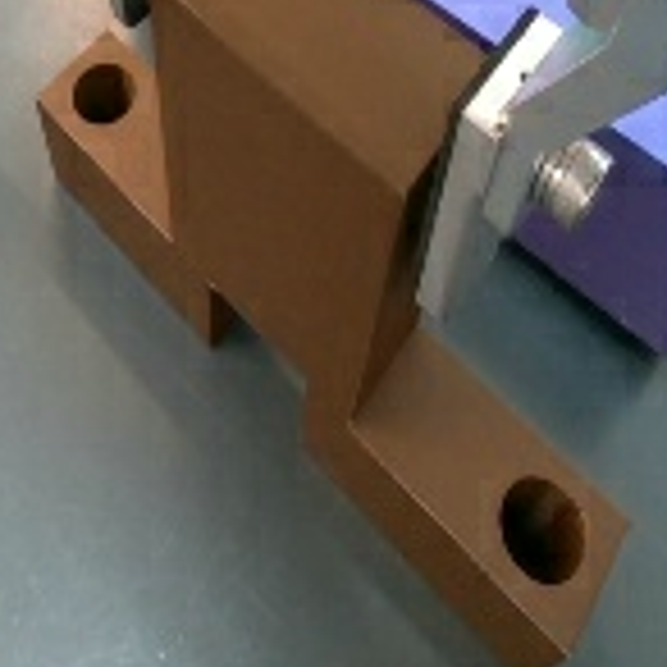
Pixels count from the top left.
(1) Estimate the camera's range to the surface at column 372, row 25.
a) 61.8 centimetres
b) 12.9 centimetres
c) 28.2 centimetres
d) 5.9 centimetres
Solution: b
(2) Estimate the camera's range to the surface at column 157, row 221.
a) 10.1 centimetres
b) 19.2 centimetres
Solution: b
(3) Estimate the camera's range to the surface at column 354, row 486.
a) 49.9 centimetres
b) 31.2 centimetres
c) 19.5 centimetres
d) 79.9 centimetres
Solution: c
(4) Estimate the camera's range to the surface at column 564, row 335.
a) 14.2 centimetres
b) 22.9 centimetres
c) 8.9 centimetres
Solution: b
